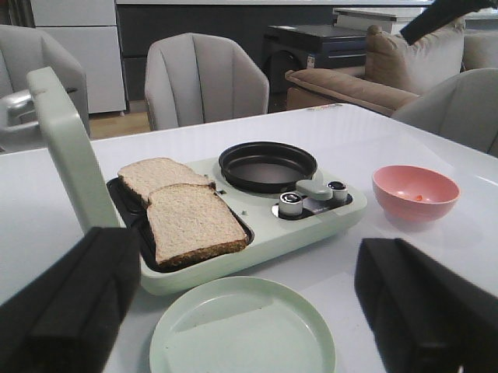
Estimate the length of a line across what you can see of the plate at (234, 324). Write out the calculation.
Real size ≈ 17.7 cm
Opposite edges: (157, 324), (326, 324)
Size in the image = 326 - 157 = 169 px
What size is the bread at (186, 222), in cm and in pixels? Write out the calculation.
Real size ≈ 10.2 cm
Opposite edges: (153, 232), (230, 210)
Size in the image = √((230 - 153)² + (232 - 210)²) = 80 px
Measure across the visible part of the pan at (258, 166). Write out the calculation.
Real size ≈ 15.9 cm
Opposite edges: (221, 167), (316, 167)
Size in the image = 316 - 221 = 95 px
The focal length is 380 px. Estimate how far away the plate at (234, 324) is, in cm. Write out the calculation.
Depth = focal length · real size / size in the image = 380 · 17.7 / 169 = 39.8 cm
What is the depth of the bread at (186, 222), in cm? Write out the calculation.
Depth = focal length · real size / size in the image = 380 · 10.2 / 80 = 48.4 cm
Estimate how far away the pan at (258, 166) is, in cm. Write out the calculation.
Depth = focal length · real size / size in the image = 380 · 15.9 / 95 = 63.6 cm
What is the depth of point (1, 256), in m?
0.518
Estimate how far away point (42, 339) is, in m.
0.067
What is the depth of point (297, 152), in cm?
68.1
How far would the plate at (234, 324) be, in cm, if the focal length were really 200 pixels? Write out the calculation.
Depth = focal length · real size / size in the image = 200 · 17.7 / 169 = 20.9 cm
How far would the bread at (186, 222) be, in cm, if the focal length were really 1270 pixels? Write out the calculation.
Depth = focal length · real size / size in the image = 1270 · 10.2 / 80 = 161.9 cm
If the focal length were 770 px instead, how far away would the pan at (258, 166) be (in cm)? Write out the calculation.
Depth = focal length · real size / size in the image = 770 · 15.9 / 95 = 128.9 cm
